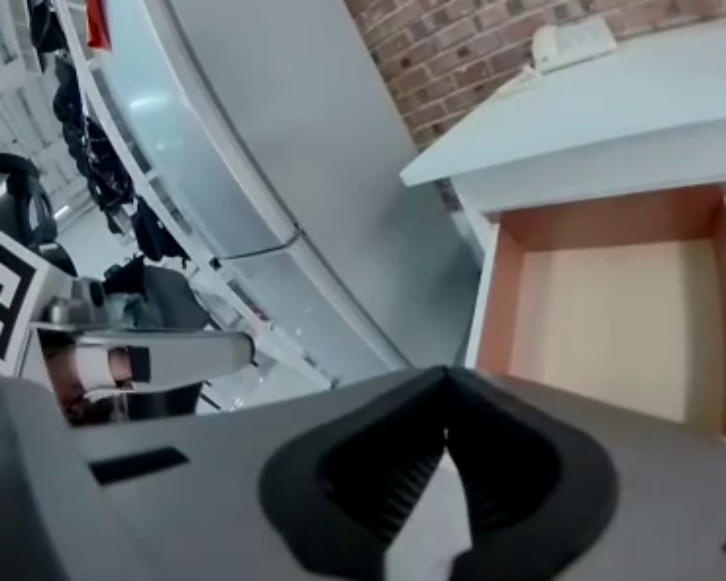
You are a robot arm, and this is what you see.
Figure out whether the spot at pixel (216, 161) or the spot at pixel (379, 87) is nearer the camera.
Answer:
spot at pixel (216, 161)
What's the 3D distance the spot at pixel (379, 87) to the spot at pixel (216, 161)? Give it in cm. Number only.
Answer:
52.3
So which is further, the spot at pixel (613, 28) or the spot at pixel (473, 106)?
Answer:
spot at pixel (473, 106)
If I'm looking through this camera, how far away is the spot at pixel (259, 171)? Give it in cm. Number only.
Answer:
55.9
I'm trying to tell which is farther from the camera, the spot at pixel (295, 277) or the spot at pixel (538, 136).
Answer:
spot at pixel (295, 277)
